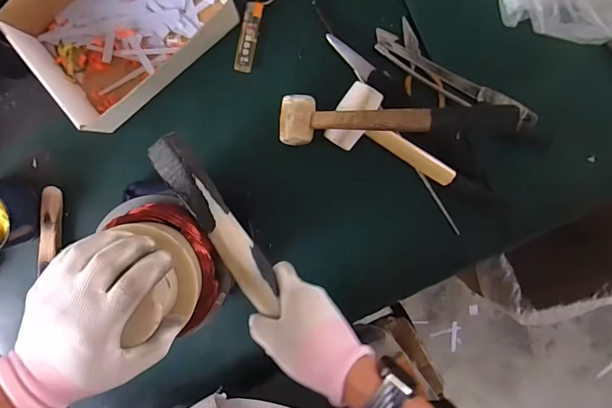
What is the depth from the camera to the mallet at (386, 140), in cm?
48.9
